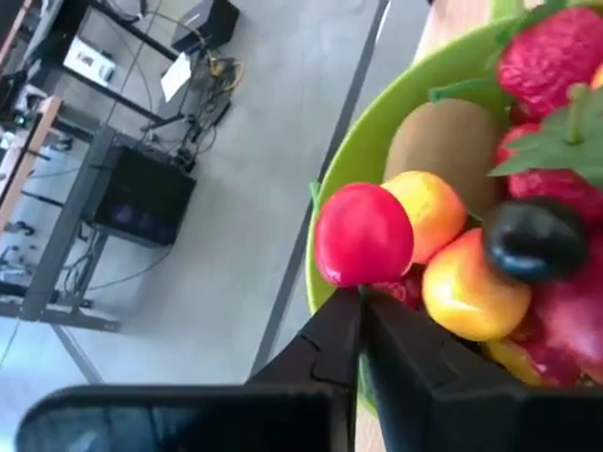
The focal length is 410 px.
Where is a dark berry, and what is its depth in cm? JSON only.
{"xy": [535, 239], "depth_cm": 9.6}
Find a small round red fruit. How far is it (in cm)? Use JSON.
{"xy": [366, 236], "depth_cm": 9.6}
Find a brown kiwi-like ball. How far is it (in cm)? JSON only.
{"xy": [446, 138], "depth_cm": 15.0}
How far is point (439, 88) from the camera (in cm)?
16.2
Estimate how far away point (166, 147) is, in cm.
298.3
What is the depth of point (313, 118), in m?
2.07
